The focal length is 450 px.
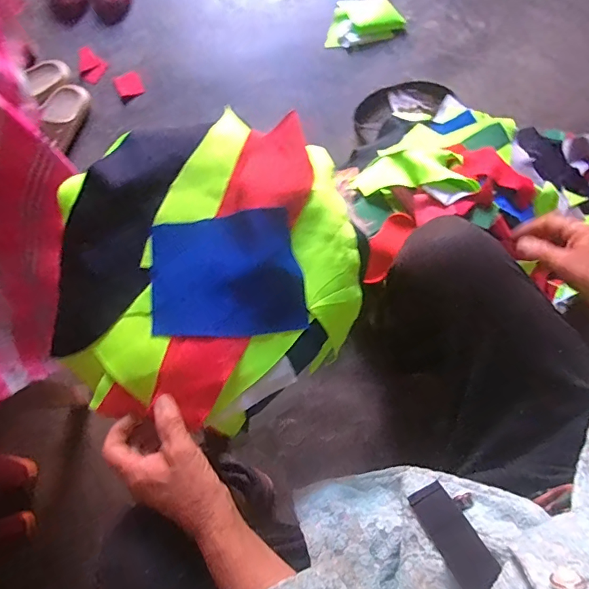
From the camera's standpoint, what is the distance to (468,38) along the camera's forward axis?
104.8 centimetres

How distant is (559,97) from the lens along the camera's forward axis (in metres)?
1.004

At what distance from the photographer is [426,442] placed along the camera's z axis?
0.828m

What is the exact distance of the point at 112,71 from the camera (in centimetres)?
101.0

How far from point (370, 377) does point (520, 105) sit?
0.697 m

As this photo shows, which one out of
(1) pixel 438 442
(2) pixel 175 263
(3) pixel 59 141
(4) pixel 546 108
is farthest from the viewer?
(4) pixel 546 108

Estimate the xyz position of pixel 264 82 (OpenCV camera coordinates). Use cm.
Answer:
(-6.8, -47.6, 100.8)

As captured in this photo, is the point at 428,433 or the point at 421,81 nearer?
the point at 428,433

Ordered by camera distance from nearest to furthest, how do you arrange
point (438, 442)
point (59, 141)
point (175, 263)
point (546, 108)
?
point (175, 263) < point (438, 442) < point (59, 141) < point (546, 108)

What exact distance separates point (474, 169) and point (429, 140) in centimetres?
10.5

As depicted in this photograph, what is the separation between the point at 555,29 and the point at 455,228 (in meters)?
0.928

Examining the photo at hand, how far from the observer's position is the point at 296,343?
0.441 metres

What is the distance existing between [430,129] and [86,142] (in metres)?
0.695

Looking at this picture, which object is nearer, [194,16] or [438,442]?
[438,442]

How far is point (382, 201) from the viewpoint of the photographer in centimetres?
82.8

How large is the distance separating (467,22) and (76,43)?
908mm

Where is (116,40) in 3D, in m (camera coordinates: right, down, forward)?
(-0.411, -0.586, 1.038)

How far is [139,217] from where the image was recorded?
1.497ft

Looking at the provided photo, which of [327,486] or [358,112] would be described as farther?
[358,112]

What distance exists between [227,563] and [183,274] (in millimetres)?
255

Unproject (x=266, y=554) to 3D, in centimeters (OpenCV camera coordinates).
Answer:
(-2.3, 21.6, 37.3)

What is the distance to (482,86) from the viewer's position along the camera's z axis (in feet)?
3.346

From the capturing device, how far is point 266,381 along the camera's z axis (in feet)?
1.438
